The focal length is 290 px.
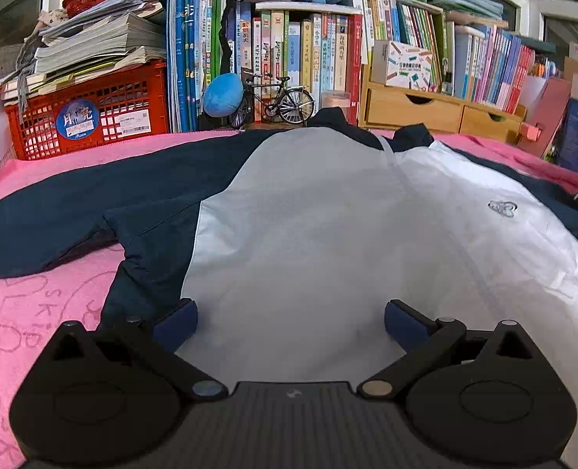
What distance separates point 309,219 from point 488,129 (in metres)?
0.600

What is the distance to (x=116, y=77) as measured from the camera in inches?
14.30

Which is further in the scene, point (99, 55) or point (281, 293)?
point (99, 55)

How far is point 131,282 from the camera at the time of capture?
0.472 feet

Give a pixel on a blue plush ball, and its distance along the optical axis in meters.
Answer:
(223, 95), 0.409 meters

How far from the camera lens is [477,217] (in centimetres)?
21.7

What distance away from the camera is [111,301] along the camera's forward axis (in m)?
0.134

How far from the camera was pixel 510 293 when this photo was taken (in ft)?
0.465

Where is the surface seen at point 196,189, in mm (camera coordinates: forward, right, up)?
(228, -76, 37)

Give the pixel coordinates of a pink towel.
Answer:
[35,308]

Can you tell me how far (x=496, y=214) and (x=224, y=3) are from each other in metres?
0.508

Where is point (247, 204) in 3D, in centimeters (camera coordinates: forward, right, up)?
(21.9, -3.2, 2.3)

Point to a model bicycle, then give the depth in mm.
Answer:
[275, 103], 474 mm

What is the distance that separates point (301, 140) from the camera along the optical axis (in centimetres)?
27.7

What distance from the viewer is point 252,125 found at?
48.2 cm

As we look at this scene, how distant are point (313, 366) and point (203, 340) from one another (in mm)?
52

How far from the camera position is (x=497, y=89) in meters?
0.516

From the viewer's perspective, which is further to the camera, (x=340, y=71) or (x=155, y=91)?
(x=340, y=71)

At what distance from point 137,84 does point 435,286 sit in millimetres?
496

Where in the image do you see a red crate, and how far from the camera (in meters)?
(89, 115), 0.390 meters

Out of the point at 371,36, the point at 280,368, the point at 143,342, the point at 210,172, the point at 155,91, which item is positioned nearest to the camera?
the point at 143,342
